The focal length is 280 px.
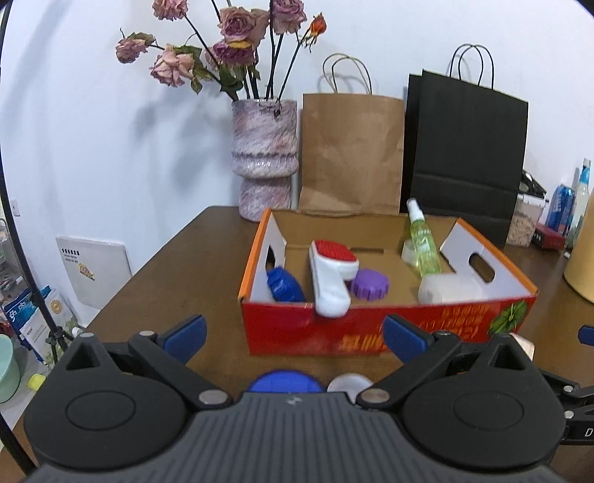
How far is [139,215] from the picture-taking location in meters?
0.720

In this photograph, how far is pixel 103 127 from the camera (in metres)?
0.604

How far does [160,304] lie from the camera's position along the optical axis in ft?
1.038

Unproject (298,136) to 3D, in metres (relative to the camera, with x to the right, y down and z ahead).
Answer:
(0.006, -0.237, 0.557)

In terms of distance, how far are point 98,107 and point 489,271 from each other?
38.89 inches

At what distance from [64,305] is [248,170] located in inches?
48.06

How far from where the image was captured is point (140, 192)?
68.6 centimetres

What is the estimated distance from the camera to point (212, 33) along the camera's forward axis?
471mm

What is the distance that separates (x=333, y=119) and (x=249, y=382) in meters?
0.477

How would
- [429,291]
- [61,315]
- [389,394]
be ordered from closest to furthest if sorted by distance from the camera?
1. [389,394]
2. [429,291]
3. [61,315]

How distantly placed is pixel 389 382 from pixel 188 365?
22.9 cm

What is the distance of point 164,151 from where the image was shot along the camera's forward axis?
0.624 m

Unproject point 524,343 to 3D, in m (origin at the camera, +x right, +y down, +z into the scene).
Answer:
(0.246, 0.103, 0.208)

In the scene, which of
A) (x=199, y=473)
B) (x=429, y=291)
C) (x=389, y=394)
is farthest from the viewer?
(x=429, y=291)

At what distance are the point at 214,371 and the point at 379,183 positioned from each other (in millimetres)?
441

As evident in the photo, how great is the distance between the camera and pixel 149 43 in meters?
0.375

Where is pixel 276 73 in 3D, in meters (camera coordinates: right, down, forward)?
(-0.042, -0.376, 0.512)

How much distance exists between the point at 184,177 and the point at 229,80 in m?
0.302

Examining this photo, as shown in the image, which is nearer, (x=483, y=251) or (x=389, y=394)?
(x=389, y=394)

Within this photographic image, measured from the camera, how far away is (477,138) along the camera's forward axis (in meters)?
0.415

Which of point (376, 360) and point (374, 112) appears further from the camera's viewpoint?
point (374, 112)

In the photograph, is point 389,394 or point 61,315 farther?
point 61,315

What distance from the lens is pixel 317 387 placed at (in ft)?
0.686
